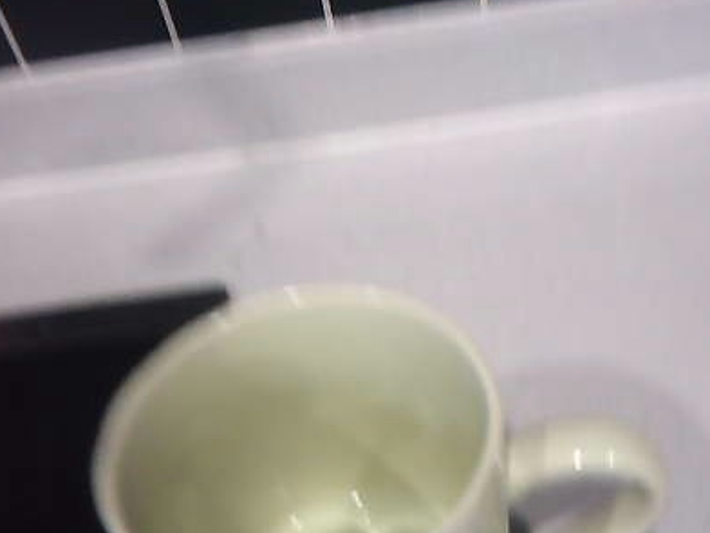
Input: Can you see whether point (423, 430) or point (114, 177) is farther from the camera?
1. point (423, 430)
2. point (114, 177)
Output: 2
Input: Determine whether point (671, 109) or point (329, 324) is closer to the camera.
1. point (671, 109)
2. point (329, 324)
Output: 2
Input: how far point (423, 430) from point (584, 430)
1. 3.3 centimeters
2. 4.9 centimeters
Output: 2
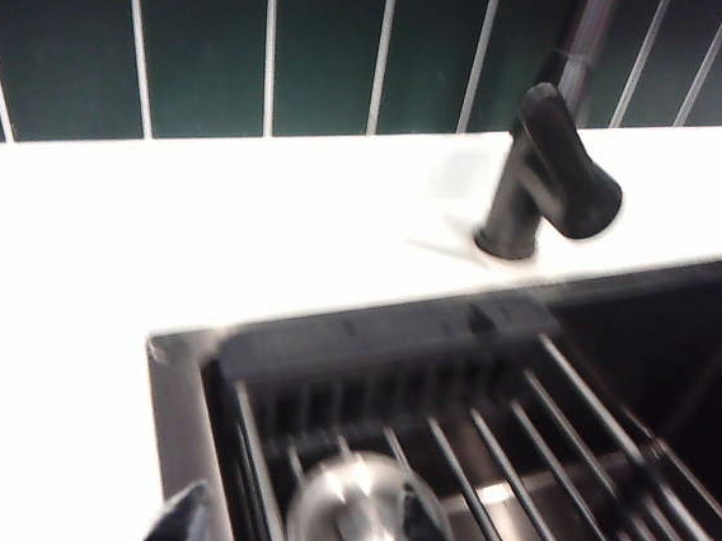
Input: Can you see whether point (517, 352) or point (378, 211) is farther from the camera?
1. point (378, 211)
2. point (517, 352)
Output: 1
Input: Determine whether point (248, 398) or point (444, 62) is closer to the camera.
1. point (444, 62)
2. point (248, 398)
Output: 2
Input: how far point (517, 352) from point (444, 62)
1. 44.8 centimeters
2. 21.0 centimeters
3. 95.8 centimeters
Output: 2
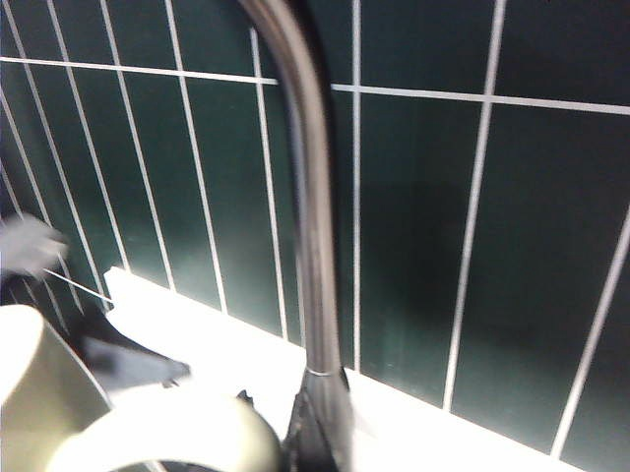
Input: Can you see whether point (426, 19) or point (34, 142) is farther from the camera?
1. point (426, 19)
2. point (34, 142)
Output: 2
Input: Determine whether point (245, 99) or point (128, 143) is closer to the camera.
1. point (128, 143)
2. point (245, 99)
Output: 2
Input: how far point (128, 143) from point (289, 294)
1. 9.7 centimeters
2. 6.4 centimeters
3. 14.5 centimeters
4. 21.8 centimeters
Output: 4
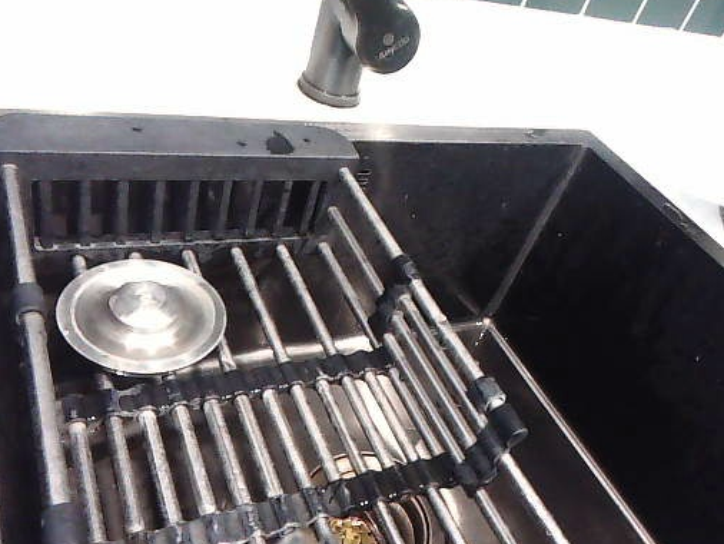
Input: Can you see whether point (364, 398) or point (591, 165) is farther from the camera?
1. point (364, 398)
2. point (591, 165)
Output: 2
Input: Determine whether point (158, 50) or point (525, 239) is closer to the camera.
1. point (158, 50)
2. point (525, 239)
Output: 1
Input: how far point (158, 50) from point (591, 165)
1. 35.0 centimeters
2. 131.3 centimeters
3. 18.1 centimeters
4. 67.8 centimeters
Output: 1
